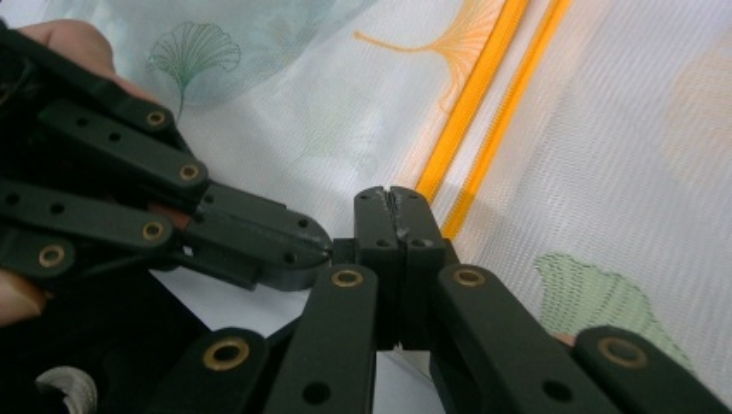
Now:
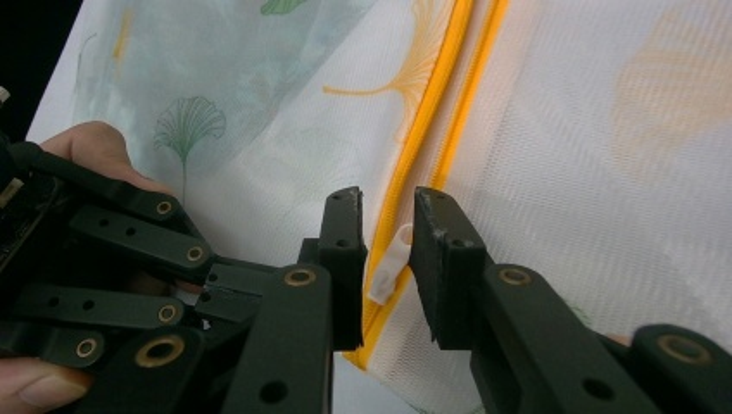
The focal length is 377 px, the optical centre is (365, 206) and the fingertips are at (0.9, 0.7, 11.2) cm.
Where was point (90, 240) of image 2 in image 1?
[62, 138]
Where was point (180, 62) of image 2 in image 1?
out of view
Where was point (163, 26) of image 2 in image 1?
out of view
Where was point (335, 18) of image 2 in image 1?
out of view
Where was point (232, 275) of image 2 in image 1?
[231, 199]
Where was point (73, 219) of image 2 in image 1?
[43, 112]
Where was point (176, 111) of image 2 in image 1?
[182, 35]
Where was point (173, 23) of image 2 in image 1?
out of view
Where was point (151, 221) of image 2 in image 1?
[139, 130]
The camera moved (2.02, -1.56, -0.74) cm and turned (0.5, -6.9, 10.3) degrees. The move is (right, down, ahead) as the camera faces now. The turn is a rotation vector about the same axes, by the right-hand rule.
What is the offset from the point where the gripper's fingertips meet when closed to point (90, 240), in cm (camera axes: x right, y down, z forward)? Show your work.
Match in image 1: (62, 138)
Lens distortion: small
With the camera's turn undone = (62, 138) rotated by (-0.5, 6.9, -10.3) degrees = (124, 194)
Shift in y = 194 - 240 = -46 px
Pixels from centre = 194 - 206 = -12 px
Depth = (focal length * move down - pixels from centre * move ahead) / shift = (377 * (-1.56) - (-12) * (-0.74)) / (-46) = (-588.12 - 8.88) / (-46) = -597 / (-46) = 13.0 cm
Right of the camera = (x - centre x) * depth / focal length = (90 - 365) * 13.0 / 377 = -9.5 cm
Down from the camera = (y - centre y) * depth / focal length = (240 - 206) * 13.0 / 377 = 1.2 cm
Offset = (right, down, depth) - fingertips = (-9.5, 1.2, 13.0) - (0.9, 0.7, 11.2) = (-10.4, 0.5, 1.8) cm
Between the fingers? no
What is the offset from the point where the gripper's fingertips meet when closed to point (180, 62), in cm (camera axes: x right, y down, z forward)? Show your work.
Match in image 1: out of view, so can't triangulate
Depth by eye ~ 20.7 cm
Right of the camera ~ -10.3 cm
Down from the camera ~ -8.0 cm
Offset = (right, down, depth) - fingertips = (-10.3, -8.0, 20.7) - (0.9, 0.7, 11.2) = (-11.2, -8.7, 9.5) cm
Between the fingers? no
